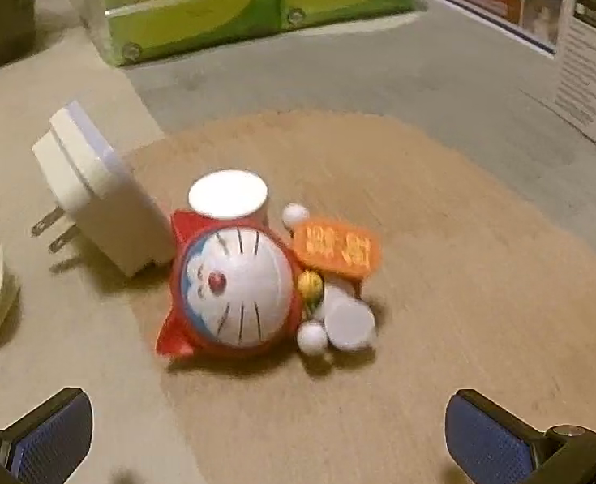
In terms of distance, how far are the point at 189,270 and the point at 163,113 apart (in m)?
0.189

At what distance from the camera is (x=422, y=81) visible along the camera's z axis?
0.381 metres

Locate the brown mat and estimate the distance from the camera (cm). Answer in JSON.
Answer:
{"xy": [473, 259], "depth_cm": 24.8}

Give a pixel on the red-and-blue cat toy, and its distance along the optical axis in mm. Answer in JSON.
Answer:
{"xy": [248, 290], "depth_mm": 186}

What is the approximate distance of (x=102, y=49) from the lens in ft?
1.396

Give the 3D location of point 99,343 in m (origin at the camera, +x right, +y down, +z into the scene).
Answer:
(-0.073, 0.038, 0.215)

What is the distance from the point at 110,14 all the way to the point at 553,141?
294mm

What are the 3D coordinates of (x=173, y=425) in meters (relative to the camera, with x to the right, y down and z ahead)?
(-0.040, 0.059, 0.188)

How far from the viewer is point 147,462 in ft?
0.578

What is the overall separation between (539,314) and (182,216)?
0.140m

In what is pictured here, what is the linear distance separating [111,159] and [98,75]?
23.2cm

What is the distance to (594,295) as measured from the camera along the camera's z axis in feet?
0.753

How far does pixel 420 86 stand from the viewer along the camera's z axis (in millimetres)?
375

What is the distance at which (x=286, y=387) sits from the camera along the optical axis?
0.199 m

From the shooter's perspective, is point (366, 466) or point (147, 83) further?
point (147, 83)

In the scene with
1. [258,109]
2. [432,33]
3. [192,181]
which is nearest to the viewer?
[192,181]

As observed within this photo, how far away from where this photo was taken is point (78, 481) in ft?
0.558

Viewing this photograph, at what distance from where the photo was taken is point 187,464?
176 millimetres

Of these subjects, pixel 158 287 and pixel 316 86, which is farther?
pixel 316 86
